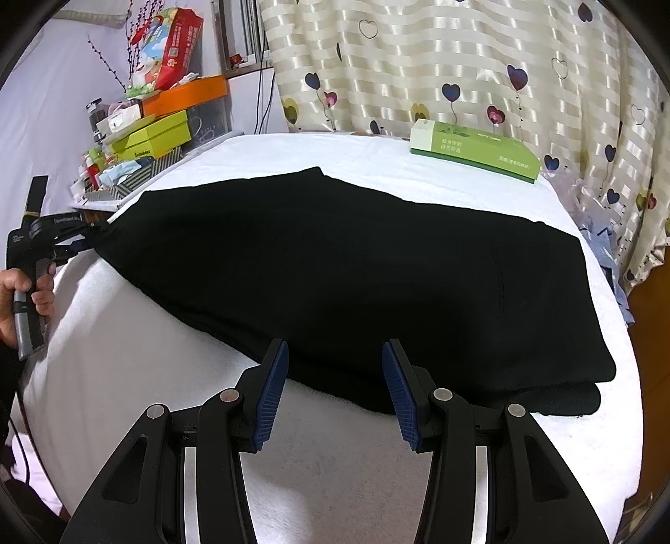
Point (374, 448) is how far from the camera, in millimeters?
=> That's 108 mm.
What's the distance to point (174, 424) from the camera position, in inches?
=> Depth: 2.4 in.
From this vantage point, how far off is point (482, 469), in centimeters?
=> It's roughly 8.9 cm from the lens.
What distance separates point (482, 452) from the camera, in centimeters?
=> Roughly 9.6 cm.
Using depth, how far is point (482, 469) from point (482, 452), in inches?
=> It comes to 0.4 in.
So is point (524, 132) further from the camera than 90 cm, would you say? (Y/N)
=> N
